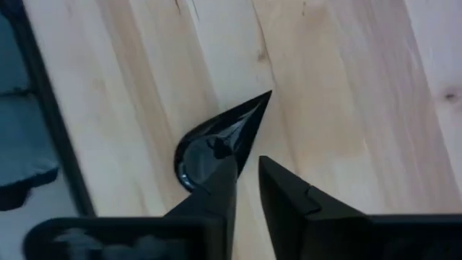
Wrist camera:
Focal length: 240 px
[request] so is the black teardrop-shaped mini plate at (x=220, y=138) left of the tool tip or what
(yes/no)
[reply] yes
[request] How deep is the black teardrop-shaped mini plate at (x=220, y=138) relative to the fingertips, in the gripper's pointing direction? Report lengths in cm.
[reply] ~5.1 centimetres
